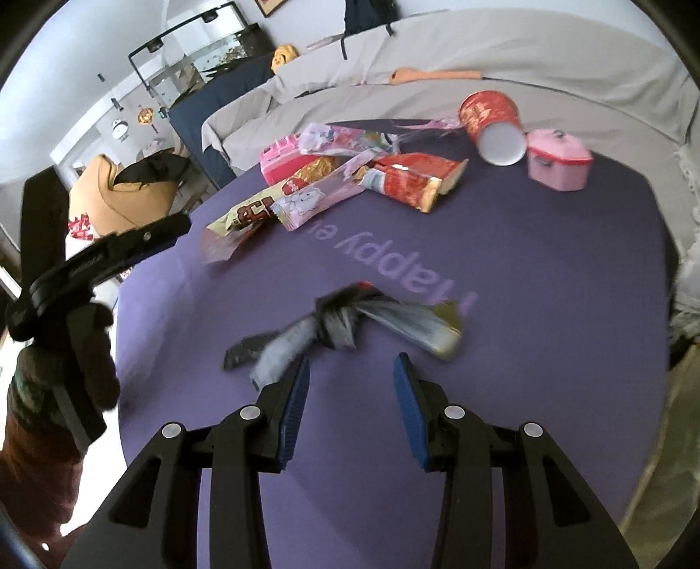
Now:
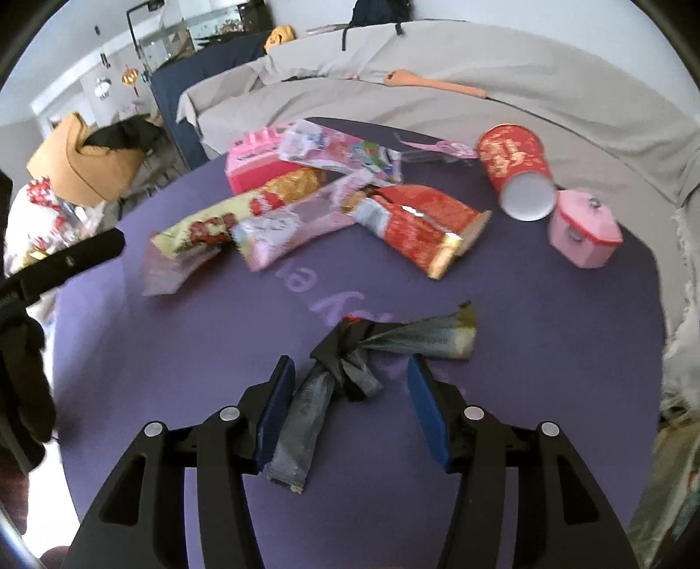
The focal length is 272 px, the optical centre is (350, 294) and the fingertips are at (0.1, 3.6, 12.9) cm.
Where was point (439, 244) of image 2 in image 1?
[424, 187]
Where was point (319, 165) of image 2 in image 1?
[331, 153]
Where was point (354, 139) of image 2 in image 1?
[357, 131]
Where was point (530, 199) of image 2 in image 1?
[504, 146]
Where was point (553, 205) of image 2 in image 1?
[525, 146]
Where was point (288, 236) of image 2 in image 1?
[313, 203]
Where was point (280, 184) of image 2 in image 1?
[304, 171]
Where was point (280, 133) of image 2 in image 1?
[298, 136]
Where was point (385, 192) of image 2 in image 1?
[381, 160]
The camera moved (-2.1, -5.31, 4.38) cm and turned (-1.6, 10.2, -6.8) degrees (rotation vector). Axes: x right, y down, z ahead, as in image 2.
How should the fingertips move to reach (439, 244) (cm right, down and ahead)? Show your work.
In image 1: (424, 187)
Lens distortion: too large to triangulate
Estimated depth ≈ 15.3 cm
Right of the camera ≈ 5.2 cm
Down from the camera ≈ -2.9 cm
From the fingertips = (right, down, depth) - fingertips = (5.2, -2.9, 15.3) - (0.1, 3.6, 12.9) = (5.1, -6.5, 2.4) cm
Would closing now pinch that exact spot? no
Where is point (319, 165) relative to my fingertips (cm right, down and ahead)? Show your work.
In image 1: (331, 153)
Lens distortion: too large to triangulate
Estimated depth ≈ 19.9 cm
Right of the camera ≈ -2.5 cm
Down from the camera ≈ -10.3 cm
From the fingertips = (right, down, depth) - fingertips = (-2.5, -10.3, 19.9) - (0.1, 3.6, 12.9) = (-2.6, -13.9, 7.0) cm
Would closing now pinch that exact spot? no
